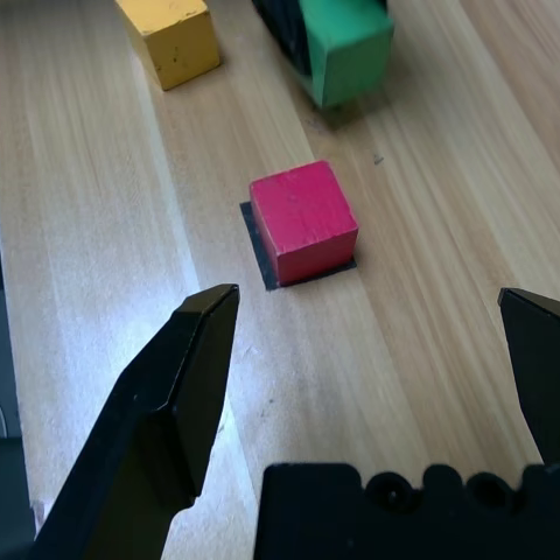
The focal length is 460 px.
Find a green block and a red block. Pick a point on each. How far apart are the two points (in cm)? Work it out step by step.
Green block: at (349, 32), depth ≈ 22.1 cm
Red block: at (307, 224), depth ≈ 21.3 cm
Gap in the image plane ≈ 9.6 cm
Depth gap = 22.1 - 21.3 = 0.8 cm
Straight-line distance = √(gap in the image plane² + depth gap²) = √(9.6² + 0.8²) = 9.6 cm
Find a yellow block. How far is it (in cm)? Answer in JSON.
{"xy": [172, 35], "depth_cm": 25.5}
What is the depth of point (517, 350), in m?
0.118
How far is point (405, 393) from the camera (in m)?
0.223
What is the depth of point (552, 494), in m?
0.059
